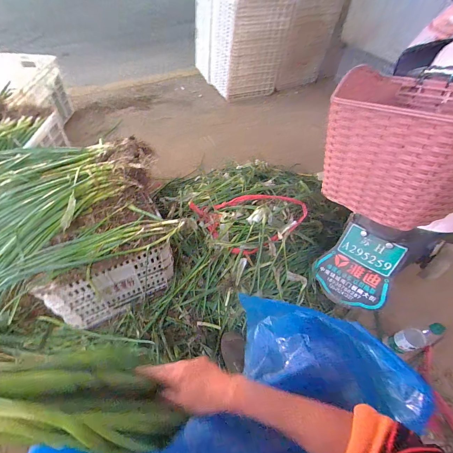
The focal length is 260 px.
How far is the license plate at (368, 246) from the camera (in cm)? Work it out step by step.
Opposite edges: (340, 236), (399, 264)
Actual size ≈ 18.6 cm
Size in pixels = √((399 − 340)² + (264 − 236)²) = 65 px
Distance = focal length × actual size ÷ size in pixels = 260 × 18.6 ÷ 65 = 74.4 cm
